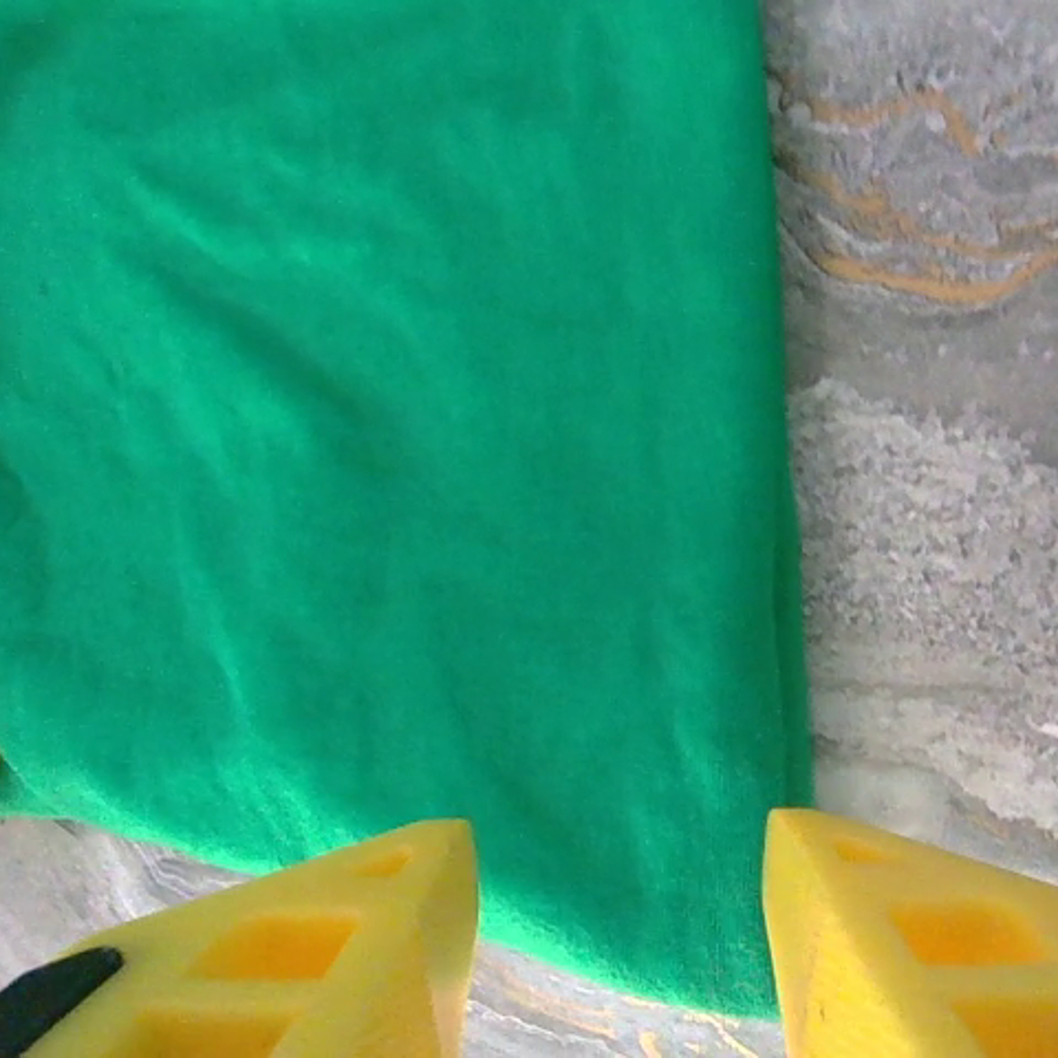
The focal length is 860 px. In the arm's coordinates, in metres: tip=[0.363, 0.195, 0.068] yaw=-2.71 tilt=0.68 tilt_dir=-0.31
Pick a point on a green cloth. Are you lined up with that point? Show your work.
Green cloth: pixel (347, 468)
Going straight down, the gripper lands at: (763, 762)
Offset right in the picture ≈ -0.077 m
Offset up in the picture ≈ 0.048 m
Picture right, in the arm's axes = (cos(yaw), sin(yaw)) = (cos(-2.71), sin(-2.71)) = (-0.908, -0.418)
Picture up, in the arm's axes = (-sin(yaw), cos(yaw)) = (0.418, -0.908)
Move = offset right × picture right + offset up × picture up = -0.077 × (-0.908, -0.418) + 0.048 × (0.418, -0.908) = (0.090, -0.011) m
New position = tip + move = (0.363, 0.195) + (0.090, -0.011) = (0.453, 0.184) m
Length of the move = √(0.090² + (-0.011)²) = 0.091 m
Lined up (within 0.02 m)? 0.091 ≥ 0.02, so no
